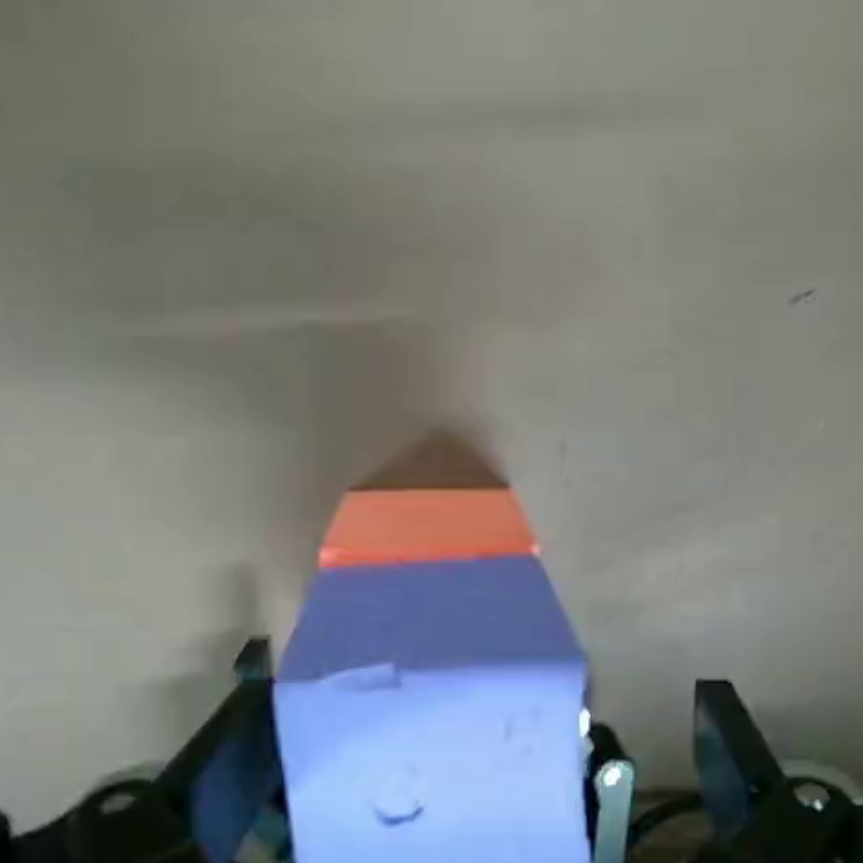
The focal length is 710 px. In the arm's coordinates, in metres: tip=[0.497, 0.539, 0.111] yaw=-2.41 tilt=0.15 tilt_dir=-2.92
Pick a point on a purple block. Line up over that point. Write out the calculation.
Purple block: at (429, 689)
Where the gripper would land: (492, 685)
Error right in the image ≈ -0.012 m
Error up in the image ≈ 0.018 m
Image right, in the arm's axes = (cos(yaw), sin(yaw)) = (cos(-2.41), sin(-2.41)) = (-0.744, -0.668)
Image up, in the arm's axes = (-sin(yaw), cos(yaw)) = (0.668, -0.744)
Move = error right * image right + error up * image up = -0.012 * (-0.744, -0.668) + 0.018 * (0.668, -0.744) = (0.021, -0.005) m
Goal = tip + move = (0.497, 0.539) + (0.021, -0.005) = (0.518, 0.534) m
Distance to move = sqrt(0.021^2 + (-0.005)^2) = 0.022 m
Lined up to begin with (within 0.02 m)? 0.022 >= 0.02, so no
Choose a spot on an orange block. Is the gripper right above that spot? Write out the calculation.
Orange block: at (422, 525)
Where the gripper would land: (492, 685)
Error right in the image ≈ -0.015 m
Error up in the image ≈ 0.020 m
Image right, in the arm's axes = (cos(yaw), sin(yaw)) = (cos(-2.41), sin(-2.41)) = (-0.744, -0.668)
Image up, in the arm's axes = (-sin(yaw), cos(yaw)) = (0.668, -0.744)
Move = error right * image right + error up * image up = -0.015 * (-0.744, -0.668) + 0.020 * (0.668, -0.744) = (0.025, -0.005) m
Goal = tip + move = (0.497, 0.539) + (0.025, -0.005) = (0.522, 0.534) m
Distance to move = sqrt(0.025^2 + (-0.005)^2) = 0.025 m
Lined up (within 0.02 m)? 0.025 >= 0.02, so no
